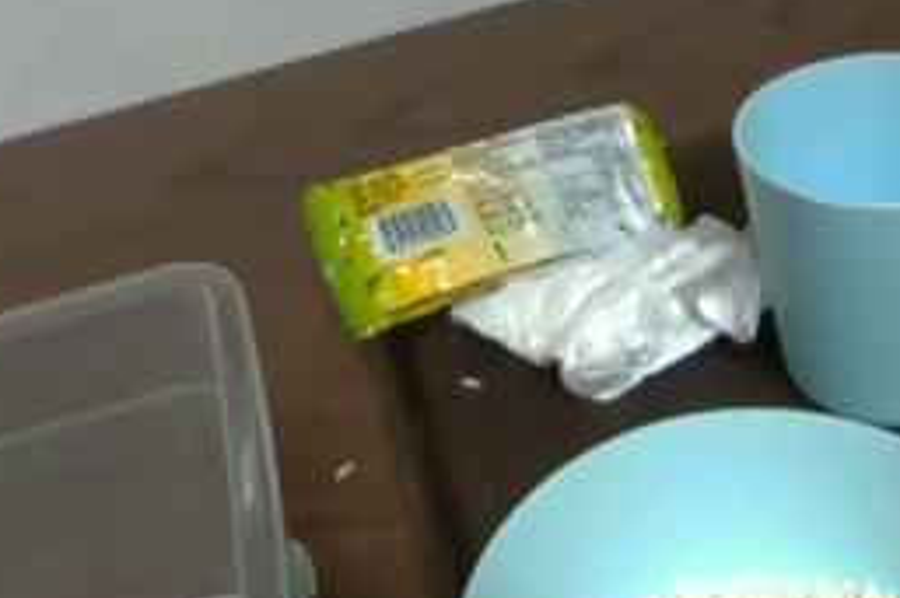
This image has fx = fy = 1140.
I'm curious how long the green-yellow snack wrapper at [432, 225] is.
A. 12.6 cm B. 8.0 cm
A. 12.6 cm
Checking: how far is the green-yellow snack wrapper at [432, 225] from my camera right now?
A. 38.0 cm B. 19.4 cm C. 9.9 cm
A. 38.0 cm
